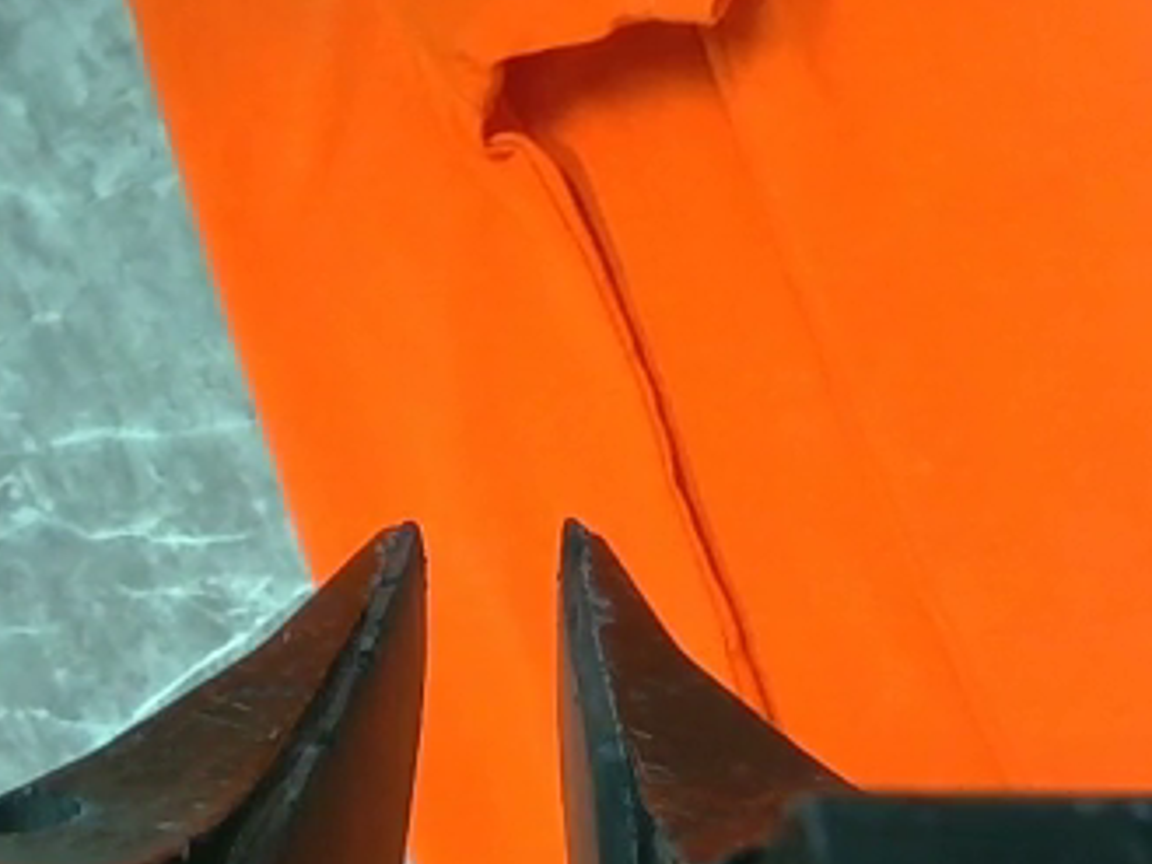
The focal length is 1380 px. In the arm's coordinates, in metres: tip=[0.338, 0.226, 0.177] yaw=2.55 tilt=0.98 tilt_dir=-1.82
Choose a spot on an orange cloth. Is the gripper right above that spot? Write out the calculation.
Orange cloth: pixel (712, 155)
Where the gripper would land: (851, 493)
Gap right in the picture ≈ -0.029 m
Gap up in the picture ≈ 0.073 m
Picture right, in the arm's axes = (cos(yaw), sin(yaw)) = (cos(2.55), sin(2.55)) = (-0.830, 0.558)
Picture up, in the arm's axes = (-sin(yaw), cos(yaw)) = (-0.558, -0.830)
Move = gap right × picture right + gap up × picture up = -0.029 × (-0.830, 0.558) + 0.073 × (-0.558, -0.830) = (-0.017, -0.077) m
Target = tip + move = (0.338, 0.226) + (-0.017, -0.077) = (0.321, 0.149) m
Length of the move = √((-0.017)² + (-0.077)²) = 0.079 m
Lined up (within 0.02 m)? 0.079 ≥ 0.02, so no
